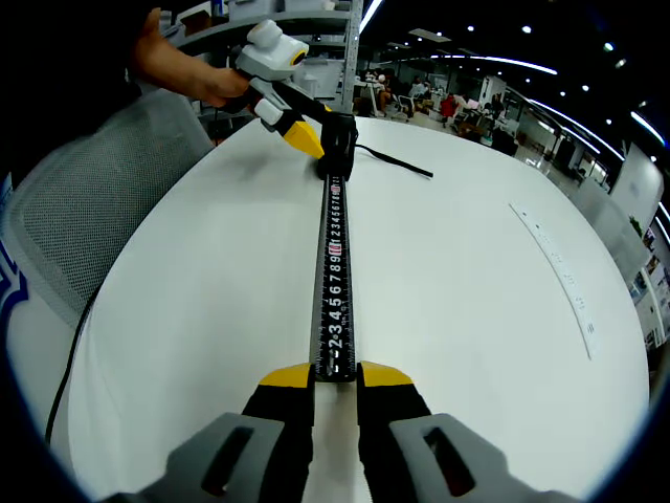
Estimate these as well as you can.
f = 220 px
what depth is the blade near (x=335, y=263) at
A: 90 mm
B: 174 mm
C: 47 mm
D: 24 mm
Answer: B
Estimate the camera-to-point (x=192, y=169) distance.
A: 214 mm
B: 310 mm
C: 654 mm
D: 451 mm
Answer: B
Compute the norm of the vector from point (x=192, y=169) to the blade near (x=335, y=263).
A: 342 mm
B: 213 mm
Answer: A
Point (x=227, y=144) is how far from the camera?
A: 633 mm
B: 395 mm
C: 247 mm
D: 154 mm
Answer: B
